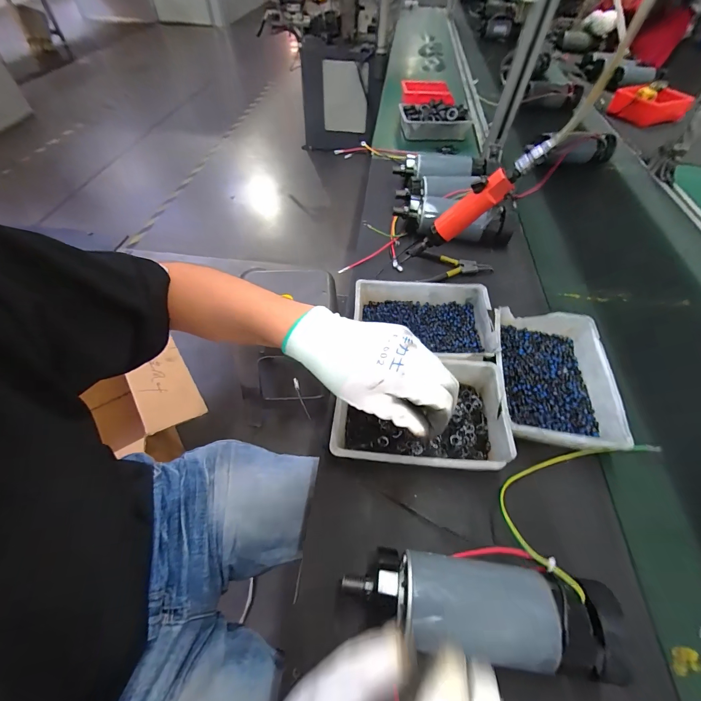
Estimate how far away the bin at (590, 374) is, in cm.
44.9
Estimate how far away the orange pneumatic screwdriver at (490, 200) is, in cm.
54.0
